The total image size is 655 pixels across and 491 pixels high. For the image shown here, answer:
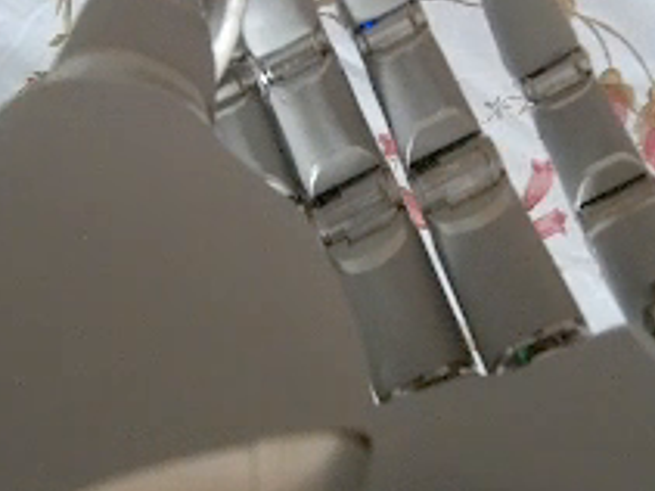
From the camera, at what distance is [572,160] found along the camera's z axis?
12.9 cm

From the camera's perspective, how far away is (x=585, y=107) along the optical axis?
131mm

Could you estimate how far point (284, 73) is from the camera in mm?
136

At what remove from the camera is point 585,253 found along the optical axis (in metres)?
0.33
